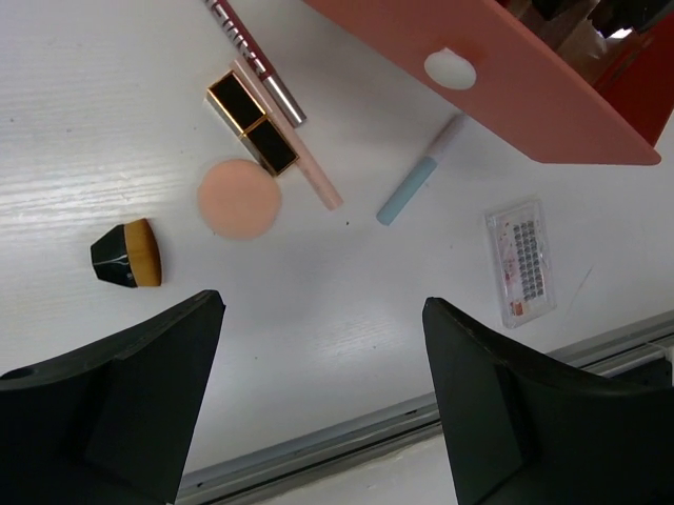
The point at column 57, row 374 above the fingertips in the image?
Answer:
No
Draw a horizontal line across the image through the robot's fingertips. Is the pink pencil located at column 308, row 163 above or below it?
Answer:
Above
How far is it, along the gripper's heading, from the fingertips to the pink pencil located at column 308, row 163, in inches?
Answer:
Around 6.8 inches
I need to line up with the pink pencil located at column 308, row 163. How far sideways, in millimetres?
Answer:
Left by 18 millimetres
